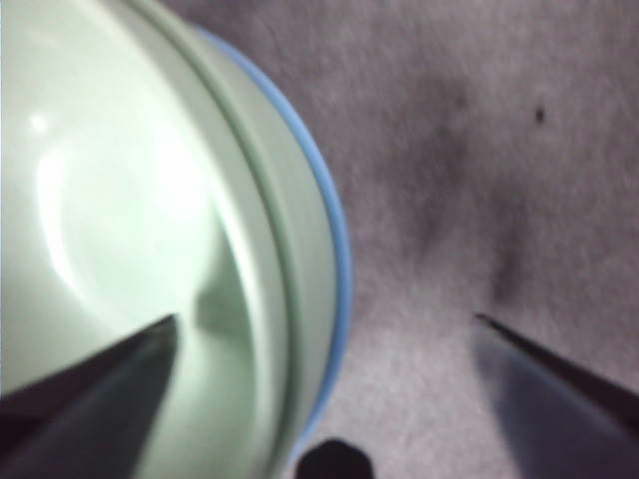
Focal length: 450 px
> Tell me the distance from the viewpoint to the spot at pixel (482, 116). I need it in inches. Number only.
5.6
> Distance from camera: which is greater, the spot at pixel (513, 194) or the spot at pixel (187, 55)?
spot at pixel (513, 194)
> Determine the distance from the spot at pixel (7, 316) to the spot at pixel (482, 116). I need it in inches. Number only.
6.4
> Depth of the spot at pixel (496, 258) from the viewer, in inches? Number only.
5.7
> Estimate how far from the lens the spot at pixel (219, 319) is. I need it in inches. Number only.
5.3
